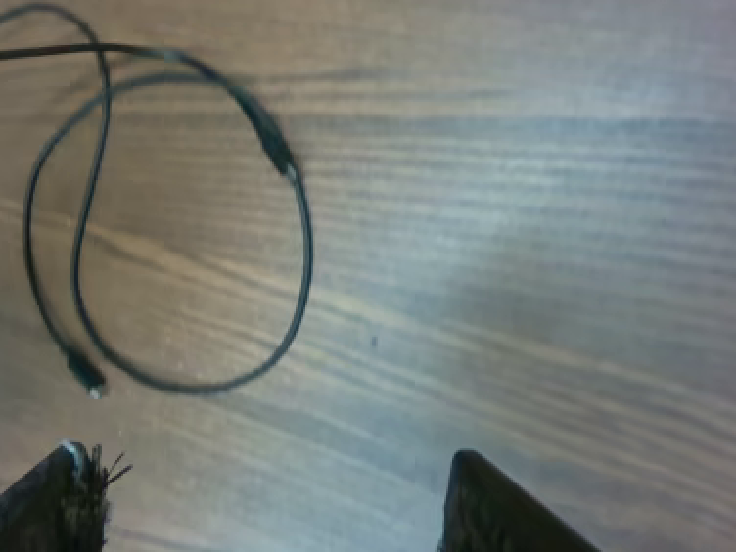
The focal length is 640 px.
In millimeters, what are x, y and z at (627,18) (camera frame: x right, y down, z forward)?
(122, -123, 313)

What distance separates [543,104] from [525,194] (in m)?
0.045

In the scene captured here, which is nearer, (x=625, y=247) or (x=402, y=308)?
(x=625, y=247)

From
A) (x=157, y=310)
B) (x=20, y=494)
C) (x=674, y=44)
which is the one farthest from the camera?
(x=157, y=310)

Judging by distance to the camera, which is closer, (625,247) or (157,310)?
(625,247)

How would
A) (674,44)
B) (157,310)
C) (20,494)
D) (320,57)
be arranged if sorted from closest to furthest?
1. (20,494)
2. (674,44)
3. (320,57)
4. (157,310)

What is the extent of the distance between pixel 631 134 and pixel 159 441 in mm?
305

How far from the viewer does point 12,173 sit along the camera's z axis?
38.9cm

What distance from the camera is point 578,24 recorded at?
0.318 m

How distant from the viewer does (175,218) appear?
14.40 inches

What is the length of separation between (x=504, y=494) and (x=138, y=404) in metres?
0.337

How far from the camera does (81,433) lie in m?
0.384

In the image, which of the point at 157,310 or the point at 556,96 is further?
the point at 157,310

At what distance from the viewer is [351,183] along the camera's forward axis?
0.343 metres

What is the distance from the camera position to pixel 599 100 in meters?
0.317

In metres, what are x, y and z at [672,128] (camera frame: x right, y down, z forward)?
(0.140, -0.069, 0.311)

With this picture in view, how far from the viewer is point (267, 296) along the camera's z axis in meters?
0.355

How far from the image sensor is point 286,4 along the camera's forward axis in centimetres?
34.7

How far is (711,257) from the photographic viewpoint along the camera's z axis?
31.0cm

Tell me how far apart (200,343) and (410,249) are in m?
0.134

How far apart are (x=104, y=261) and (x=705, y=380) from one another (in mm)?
327

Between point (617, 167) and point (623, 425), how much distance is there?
0.122m

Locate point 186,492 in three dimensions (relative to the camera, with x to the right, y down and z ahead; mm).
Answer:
(-108, 128, 370)
